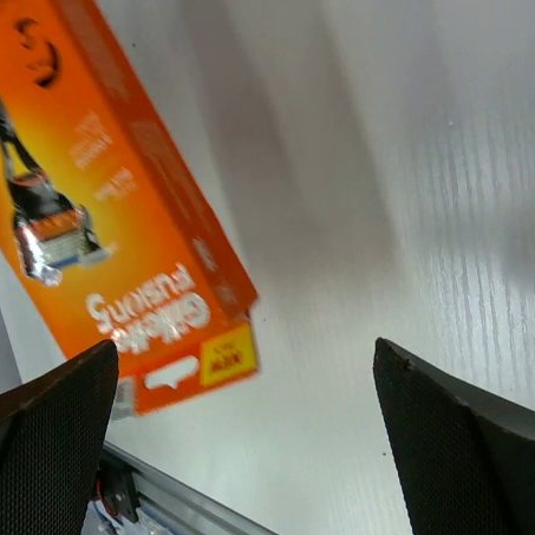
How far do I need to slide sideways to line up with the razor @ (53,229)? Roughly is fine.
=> Looks like 3 inches left.
